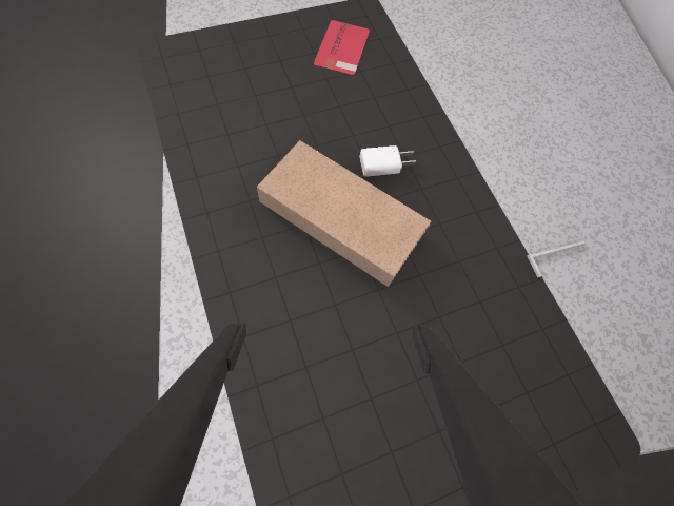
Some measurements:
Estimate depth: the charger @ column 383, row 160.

Roughly 43.7 centimetres.

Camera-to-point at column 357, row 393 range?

It's about 35.9 centimetres away.

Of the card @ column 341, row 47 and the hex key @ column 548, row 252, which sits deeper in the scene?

The farther one is the card.

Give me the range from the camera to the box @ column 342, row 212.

About 39.4 centimetres from the camera.

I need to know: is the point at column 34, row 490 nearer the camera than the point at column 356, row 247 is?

No.

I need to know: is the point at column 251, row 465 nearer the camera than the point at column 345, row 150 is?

Yes.

